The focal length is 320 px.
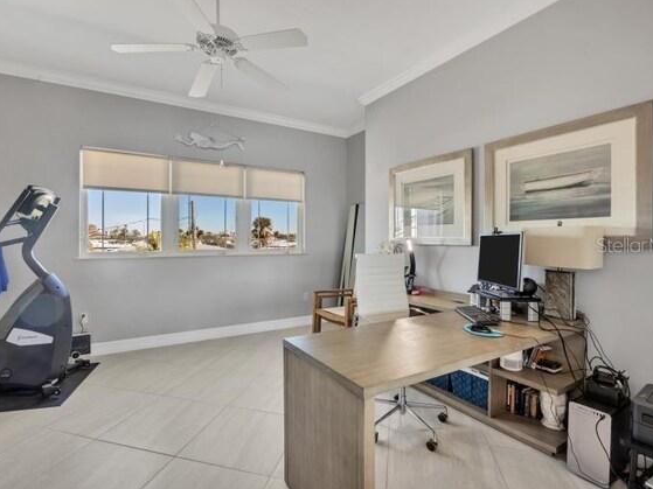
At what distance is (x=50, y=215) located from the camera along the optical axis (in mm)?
2772

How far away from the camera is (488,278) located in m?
2.32

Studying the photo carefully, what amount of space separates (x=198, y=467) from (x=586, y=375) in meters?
2.49

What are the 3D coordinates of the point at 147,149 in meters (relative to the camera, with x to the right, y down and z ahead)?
(-2.15, -1.13, 3.72)

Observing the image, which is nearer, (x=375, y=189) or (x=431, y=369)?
(x=431, y=369)

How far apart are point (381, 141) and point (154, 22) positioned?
246 cm

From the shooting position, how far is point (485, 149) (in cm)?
272

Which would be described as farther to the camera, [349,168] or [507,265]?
[349,168]

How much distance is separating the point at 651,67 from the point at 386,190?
7.33ft

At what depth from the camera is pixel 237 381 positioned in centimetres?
294

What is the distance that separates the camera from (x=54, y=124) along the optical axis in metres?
3.26

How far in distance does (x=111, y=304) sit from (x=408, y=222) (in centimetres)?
345

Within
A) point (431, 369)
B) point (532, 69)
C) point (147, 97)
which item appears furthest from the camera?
point (147, 97)

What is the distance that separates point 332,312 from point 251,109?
2.89m

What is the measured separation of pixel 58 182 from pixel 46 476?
2842 millimetres

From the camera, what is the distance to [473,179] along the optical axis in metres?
2.85

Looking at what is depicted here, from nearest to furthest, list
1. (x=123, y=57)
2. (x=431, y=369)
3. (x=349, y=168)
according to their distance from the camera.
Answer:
(x=431, y=369)
(x=123, y=57)
(x=349, y=168)

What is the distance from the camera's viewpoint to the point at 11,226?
3.12 m

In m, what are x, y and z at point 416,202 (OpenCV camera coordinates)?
(0.94, -0.44, 3.40)

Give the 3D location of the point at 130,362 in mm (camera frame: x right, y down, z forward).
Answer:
(-2093, 1253, 3299)

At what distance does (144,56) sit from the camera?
2994 millimetres

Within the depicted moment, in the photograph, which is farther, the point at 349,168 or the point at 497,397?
the point at 349,168

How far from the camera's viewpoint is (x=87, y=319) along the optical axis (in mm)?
3369
